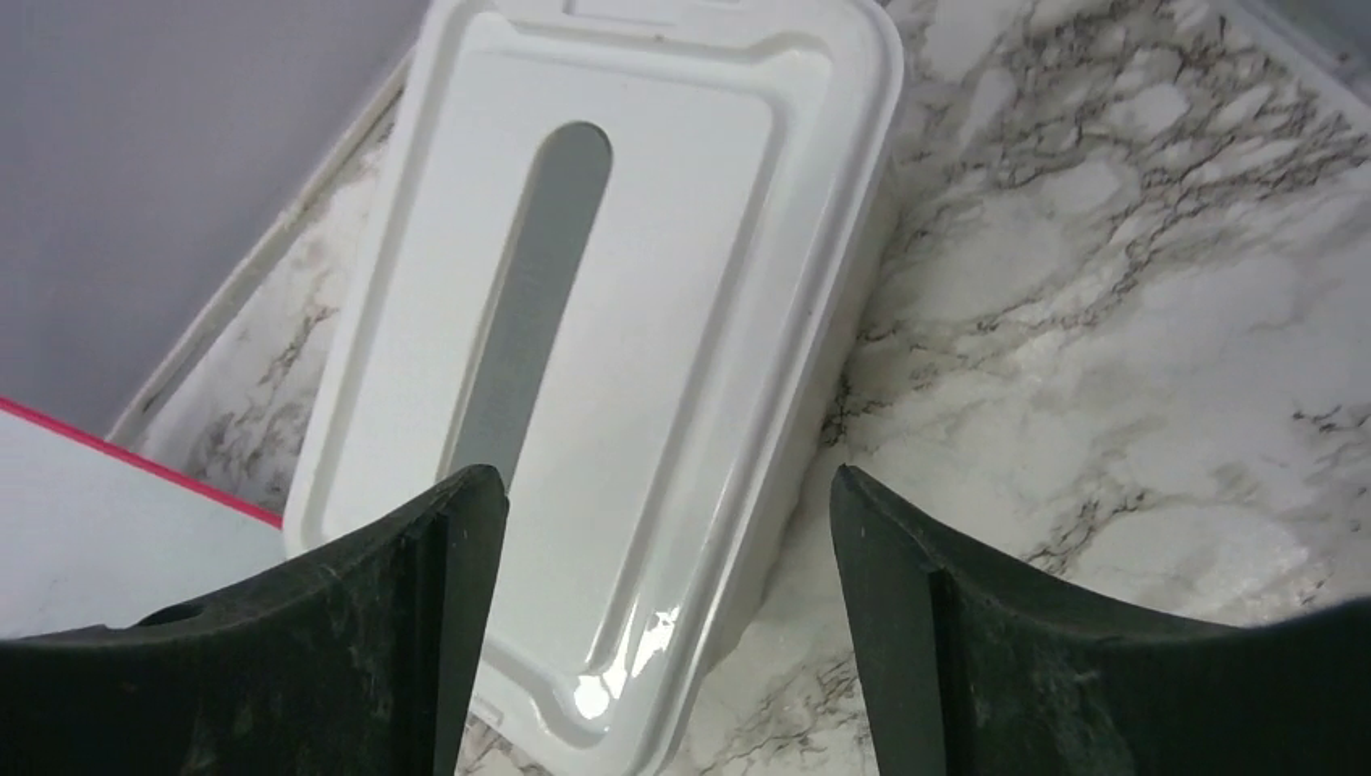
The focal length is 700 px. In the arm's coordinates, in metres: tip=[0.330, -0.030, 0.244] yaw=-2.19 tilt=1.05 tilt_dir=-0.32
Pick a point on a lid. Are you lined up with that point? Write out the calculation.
Lid: pixel (641, 146)
Spot straight below the gripper: (891, 472)
Error right in the image ≈ -0.049 m
Error up in the image ≈ 0.116 m
Image right, in the arm's axes = (cos(yaw), sin(yaw)) = (cos(-2.19), sin(-2.19)) = (-0.580, -0.814)
Image up, in the arm's axes = (-sin(yaw), cos(yaw)) = (0.814, -0.580)
Move = error right × image right + error up × image up = -0.049 × (-0.580, -0.814) + 0.116 × (0.814, -0.580) = (0.123, -0.027) m
New position = tip + move = (0.330, -0.030) + (0.123, -0.027) = (0.453, -0.057) m
Length of the move = √(0.123² + (-0.027)²) = 0.126 m
Lined up (within 0.02 m)? 0.126 ≥ 0.02, so no
